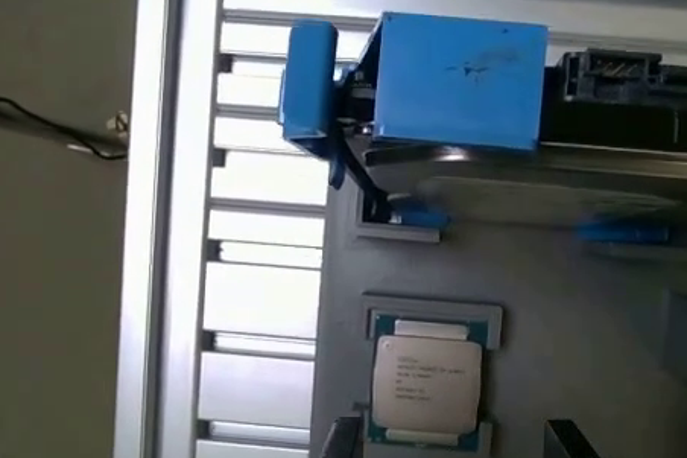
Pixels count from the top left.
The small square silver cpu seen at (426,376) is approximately 0.04m in width.
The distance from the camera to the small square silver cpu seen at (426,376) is 0.23m.
